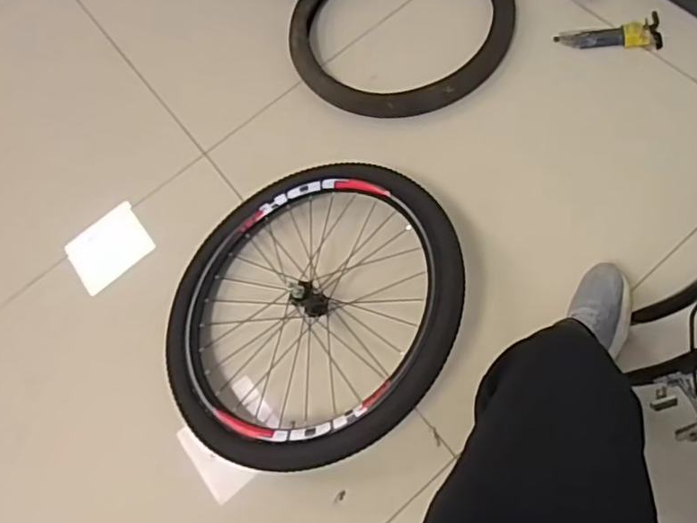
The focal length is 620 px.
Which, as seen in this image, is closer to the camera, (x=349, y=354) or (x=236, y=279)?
(x=349, y=354)

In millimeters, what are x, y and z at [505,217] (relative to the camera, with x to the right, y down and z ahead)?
(284, -78, 1074)

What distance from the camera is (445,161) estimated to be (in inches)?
44.07

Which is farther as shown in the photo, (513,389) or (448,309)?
(448,309)

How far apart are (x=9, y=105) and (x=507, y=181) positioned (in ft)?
3.89

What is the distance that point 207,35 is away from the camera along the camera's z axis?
1.45 m

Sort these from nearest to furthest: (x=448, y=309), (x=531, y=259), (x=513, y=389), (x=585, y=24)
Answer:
(x=513, y=389) < (x=448, y=309) < (x=531, y=259) < (x=585, y=24)

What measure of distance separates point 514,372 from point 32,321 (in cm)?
105.4

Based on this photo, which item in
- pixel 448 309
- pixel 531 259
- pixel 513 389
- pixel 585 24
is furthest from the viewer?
pixel 585 24

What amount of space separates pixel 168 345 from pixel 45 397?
25.2 centimetres

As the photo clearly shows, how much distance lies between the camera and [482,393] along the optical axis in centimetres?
53.9

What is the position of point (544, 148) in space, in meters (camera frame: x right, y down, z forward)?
(0.371, -0.213, 1.115)

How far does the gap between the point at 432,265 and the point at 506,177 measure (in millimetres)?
256

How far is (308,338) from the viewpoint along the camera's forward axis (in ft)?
3.45

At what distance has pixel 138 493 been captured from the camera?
110.6cm

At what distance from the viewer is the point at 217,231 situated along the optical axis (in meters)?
1.22

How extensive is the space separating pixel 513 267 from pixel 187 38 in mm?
922

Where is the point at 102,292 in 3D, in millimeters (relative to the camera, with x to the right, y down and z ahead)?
(-425, 52, 1198)

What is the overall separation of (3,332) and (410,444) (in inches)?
31.67

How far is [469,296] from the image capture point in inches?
41.03

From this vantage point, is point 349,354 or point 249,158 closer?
point 349,354

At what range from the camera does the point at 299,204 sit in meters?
1.20

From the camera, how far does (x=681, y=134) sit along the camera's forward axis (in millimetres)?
1062
